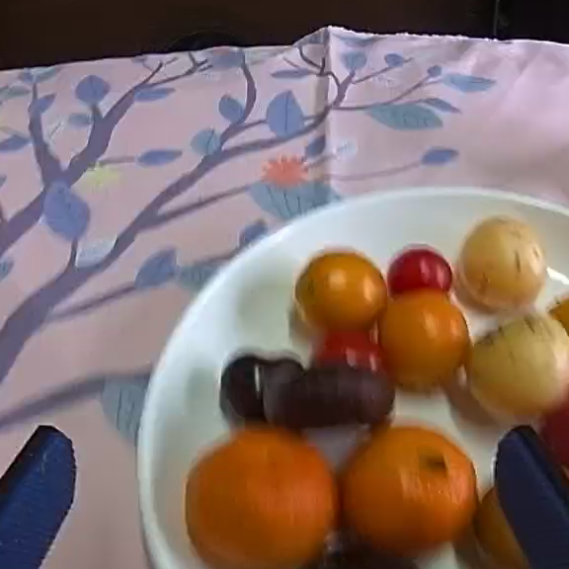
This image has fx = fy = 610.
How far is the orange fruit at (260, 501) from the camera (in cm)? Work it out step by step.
Real span ≈ 4.4 cm
Edges: (186, 501), (337, 501)
Span in the image = 337 − 186 = 151 px
Depth = focal length × real span / span in the image = 610 × 4.4 / 151 = 17.8 cm
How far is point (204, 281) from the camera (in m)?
0.284
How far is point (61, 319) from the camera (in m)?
0.266
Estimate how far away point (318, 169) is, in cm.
34.9
